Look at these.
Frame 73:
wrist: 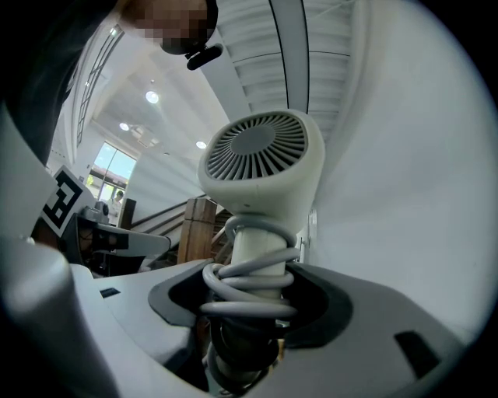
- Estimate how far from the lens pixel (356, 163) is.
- 95 cm
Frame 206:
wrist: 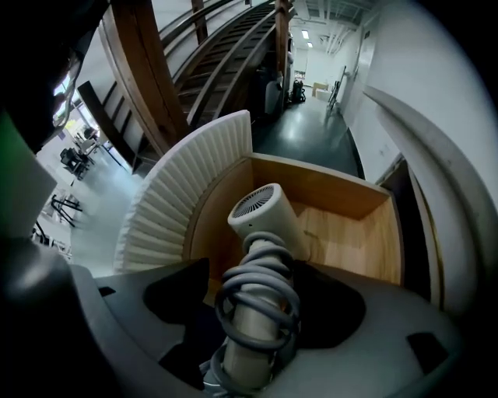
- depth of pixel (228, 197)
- 19 cm
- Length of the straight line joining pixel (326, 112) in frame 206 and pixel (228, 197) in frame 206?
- 362 cm
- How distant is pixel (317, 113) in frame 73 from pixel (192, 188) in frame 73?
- 280 cm
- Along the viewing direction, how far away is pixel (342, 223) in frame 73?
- 128 cm
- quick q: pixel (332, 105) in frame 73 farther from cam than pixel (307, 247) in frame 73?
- no
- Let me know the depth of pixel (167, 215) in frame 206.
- 11 cm
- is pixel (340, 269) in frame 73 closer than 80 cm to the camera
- no
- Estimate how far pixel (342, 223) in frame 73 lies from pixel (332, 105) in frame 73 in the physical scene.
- 156 cm
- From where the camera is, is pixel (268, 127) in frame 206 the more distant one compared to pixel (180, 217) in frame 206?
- yes
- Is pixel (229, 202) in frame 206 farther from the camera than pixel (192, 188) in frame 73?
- no
